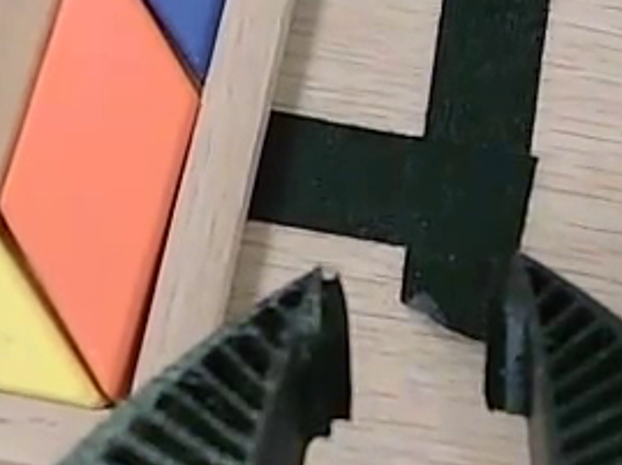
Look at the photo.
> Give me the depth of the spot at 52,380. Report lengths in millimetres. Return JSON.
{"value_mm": 166}
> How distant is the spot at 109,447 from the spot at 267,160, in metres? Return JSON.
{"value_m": 0.082}
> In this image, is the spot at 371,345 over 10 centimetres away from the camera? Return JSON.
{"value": true}
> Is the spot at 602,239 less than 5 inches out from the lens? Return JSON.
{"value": false}
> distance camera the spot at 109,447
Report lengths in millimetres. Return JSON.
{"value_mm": 102}
